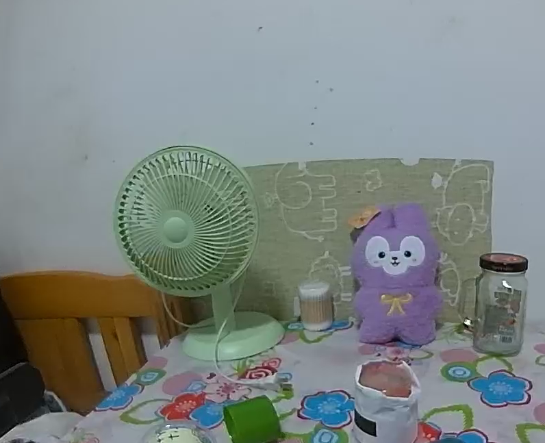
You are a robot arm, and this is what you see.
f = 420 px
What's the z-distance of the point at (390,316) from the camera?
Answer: around 0.600m
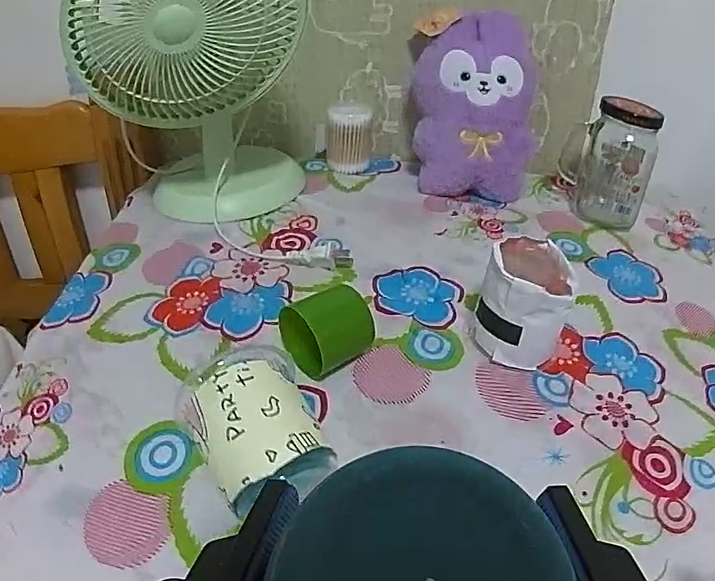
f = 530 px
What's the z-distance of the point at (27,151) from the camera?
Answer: around 0.613m
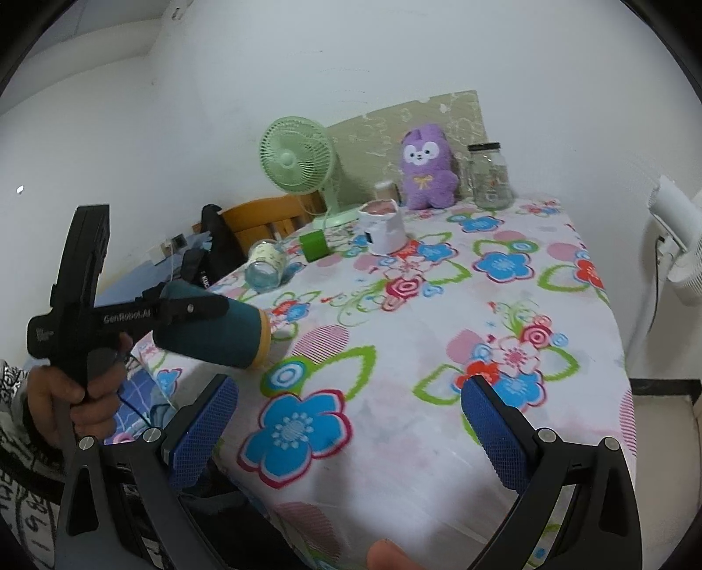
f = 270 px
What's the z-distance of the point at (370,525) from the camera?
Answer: around 0.107m
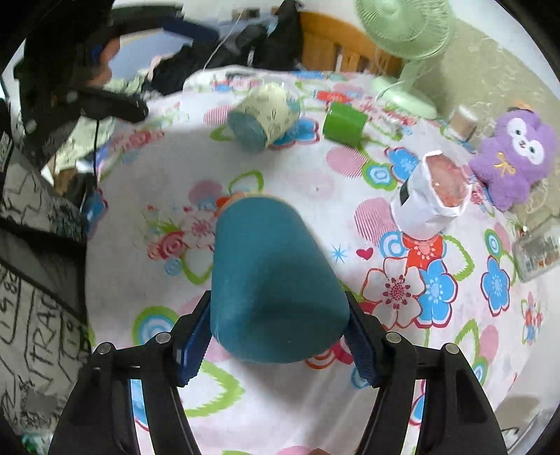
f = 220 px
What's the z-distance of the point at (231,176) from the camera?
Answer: around 0.227m
